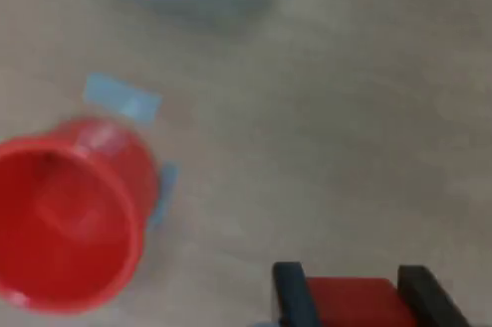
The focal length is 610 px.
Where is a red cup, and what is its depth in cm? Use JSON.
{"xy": [54, 207], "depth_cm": 36.7}
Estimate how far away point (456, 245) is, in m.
0.351
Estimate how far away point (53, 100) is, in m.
0.361
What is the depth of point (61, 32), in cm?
35.1
